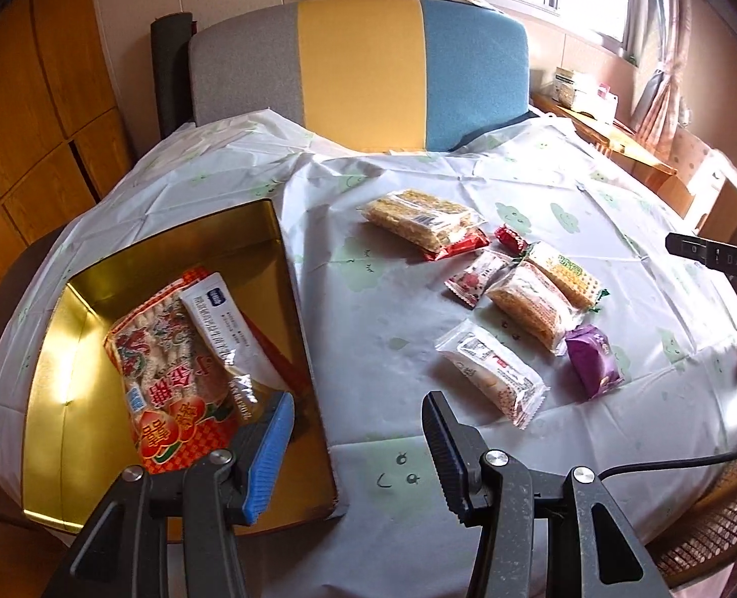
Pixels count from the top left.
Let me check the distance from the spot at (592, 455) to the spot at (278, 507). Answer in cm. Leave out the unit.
22.9

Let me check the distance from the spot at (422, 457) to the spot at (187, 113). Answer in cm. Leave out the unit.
119.2

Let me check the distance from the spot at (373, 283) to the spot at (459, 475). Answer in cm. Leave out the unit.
21.4

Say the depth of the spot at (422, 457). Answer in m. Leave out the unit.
0.175

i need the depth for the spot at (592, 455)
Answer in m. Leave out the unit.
0.166

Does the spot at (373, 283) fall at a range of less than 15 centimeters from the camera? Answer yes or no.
no

